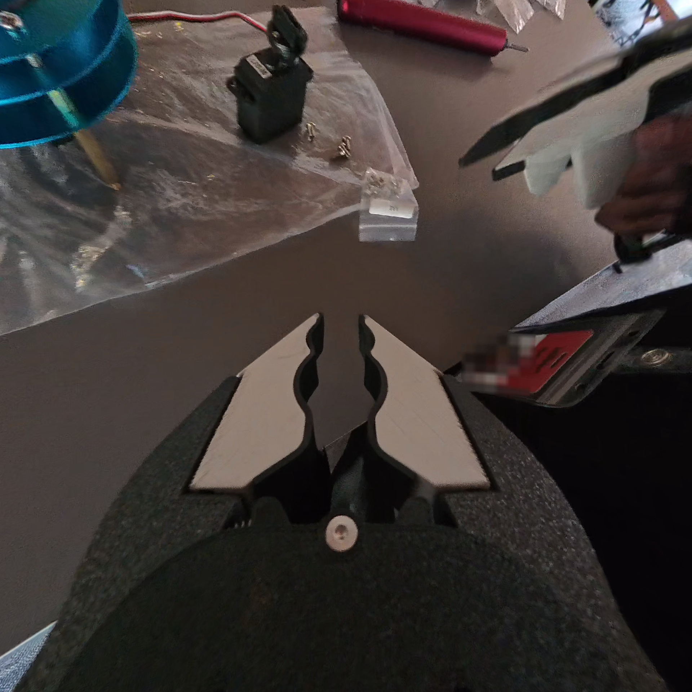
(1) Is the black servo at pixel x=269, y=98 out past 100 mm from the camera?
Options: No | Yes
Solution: Yes
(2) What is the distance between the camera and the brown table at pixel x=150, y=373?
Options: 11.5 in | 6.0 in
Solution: 6.0 in
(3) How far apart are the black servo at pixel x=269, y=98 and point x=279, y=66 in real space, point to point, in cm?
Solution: 1.7 cm
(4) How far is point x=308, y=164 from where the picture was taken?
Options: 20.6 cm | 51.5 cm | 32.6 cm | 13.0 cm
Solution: 20.6 cm
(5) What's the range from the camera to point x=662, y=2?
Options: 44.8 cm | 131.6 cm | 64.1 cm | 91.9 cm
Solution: 131.6 cm
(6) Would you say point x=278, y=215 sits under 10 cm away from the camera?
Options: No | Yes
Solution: No
